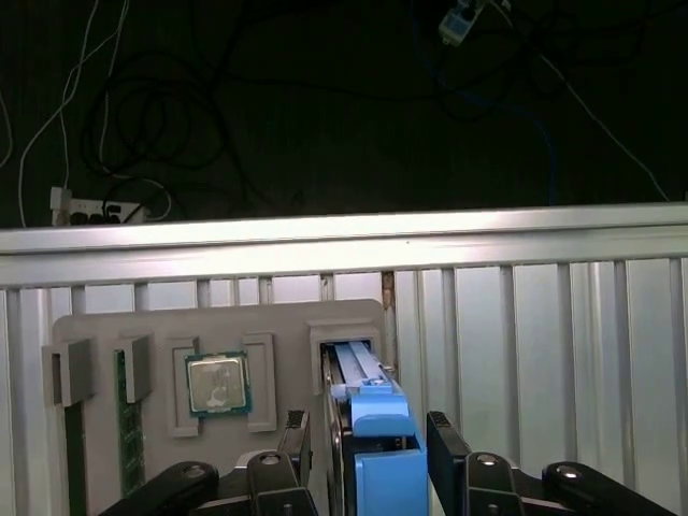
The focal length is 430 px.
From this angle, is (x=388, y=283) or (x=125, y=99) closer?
(x=388, y=283)

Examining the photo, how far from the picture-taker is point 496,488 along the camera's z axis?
0.296 ft

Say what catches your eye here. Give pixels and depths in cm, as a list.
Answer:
- processor chip (217, 384): 25.3 cm
- disk (376, 415): 12.5 cm
- grey holder tray (151, 333): 26.1 cm

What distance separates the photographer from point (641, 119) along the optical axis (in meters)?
1.142

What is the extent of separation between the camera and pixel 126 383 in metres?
0.240

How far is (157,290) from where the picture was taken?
0.271 meters

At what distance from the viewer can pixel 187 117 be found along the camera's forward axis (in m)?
1.090

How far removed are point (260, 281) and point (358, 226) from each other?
0.072m

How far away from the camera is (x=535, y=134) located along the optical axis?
3.691ft

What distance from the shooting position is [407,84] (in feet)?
3.633

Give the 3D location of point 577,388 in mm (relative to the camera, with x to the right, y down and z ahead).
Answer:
(158, 84, 285)

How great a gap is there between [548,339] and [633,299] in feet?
0.215

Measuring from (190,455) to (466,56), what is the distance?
1.158 metres

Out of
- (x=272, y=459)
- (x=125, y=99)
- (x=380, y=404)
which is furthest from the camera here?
(x=125, y=99)

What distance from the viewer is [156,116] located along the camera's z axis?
1090 millimetres

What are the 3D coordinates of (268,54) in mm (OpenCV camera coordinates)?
(-196, -542, 1093)

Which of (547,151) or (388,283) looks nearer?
(388,283)

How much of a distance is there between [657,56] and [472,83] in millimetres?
520
